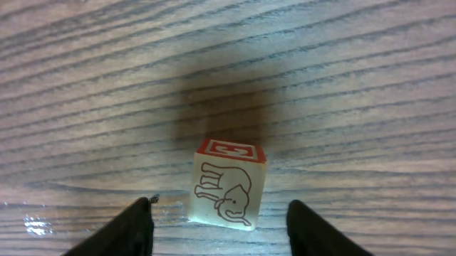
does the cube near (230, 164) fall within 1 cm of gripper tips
No

